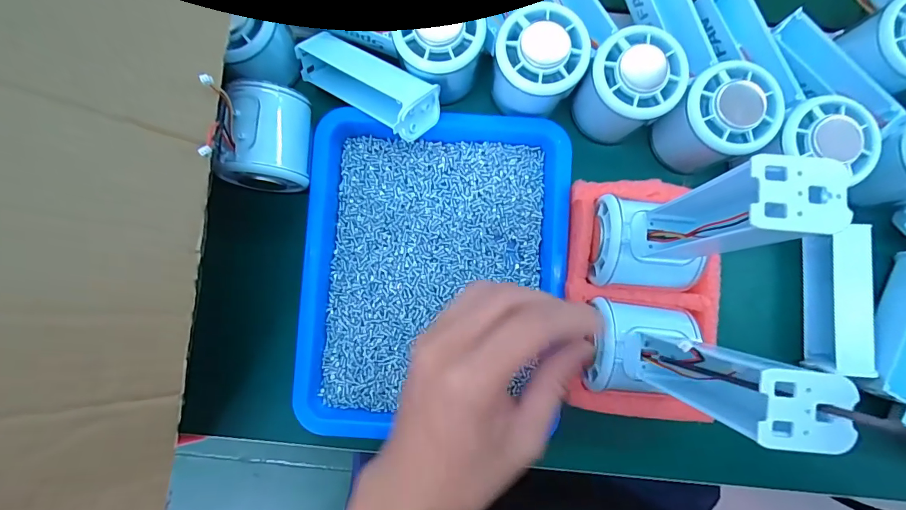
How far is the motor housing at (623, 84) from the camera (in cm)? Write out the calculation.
Endpoints: (572, 115), (682, 47)
Physical span: about 8.6 cm
Span in the image = sqrt((682 - 572)^2 + (115 - 47)^2) = 129 px
Focal length: about 410 px
Depth = focal length * physical span / span in the image = 410 * 8.6 / 129 = 27.3 cm
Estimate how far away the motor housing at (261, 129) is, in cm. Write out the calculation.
Endpoints: (261, 81), (262, 191)
Physical span: about 7.2 cm
Span in the image = sqrt((262 - 261)^2 + (191 - 81)^2) = 110 px
Depth = focal length * physical span / span in the image = 410 * 7.2 / 110 = 26.8 cm
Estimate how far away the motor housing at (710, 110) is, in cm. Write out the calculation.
Endpoints: (651, 149), (779, 86)
Physical span: about 9.4 cm
Span in the image = sqrt((779 - 651)^2 + (149 - 86)^2) = 143 px
Depth = focal length * physical span / span in the image = 410 * 9.4 / 143 = 27.0 cm
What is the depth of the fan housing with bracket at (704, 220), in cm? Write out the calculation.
Endpoints: (592, 262), (847, 193)
Physical span: about 12.7 cm
Span in the image = sqrt((847 - 592)^2 + (262 - 193)^2) = 264 px
Depth = focal length * physical span / span in the image = 410 * 12.7 / 264 = 19.7 cm
